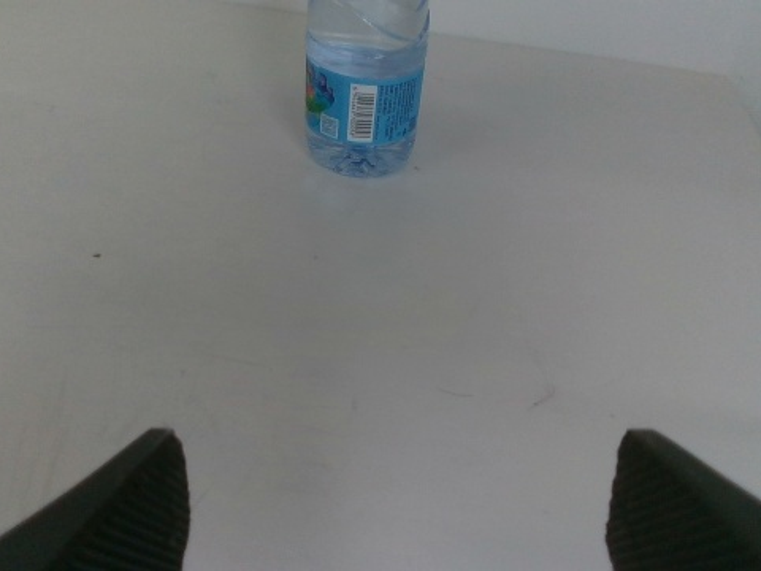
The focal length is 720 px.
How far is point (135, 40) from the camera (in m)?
0.509
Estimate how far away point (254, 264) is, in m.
0.341
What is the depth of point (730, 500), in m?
0.091
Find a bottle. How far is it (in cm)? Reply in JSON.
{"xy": [368, 34], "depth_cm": 36.0}
